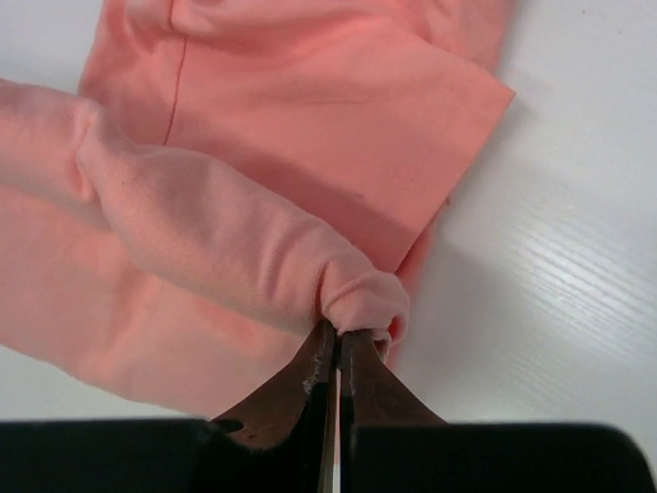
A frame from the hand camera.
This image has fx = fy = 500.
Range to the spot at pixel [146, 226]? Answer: 15.1 cm
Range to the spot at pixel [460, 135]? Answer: 22.7 cm
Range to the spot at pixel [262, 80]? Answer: 25.0 cm
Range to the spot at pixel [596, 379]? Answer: 22.8 cm
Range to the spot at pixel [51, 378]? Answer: 32.7 cm
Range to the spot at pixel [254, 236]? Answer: 14.9 cm
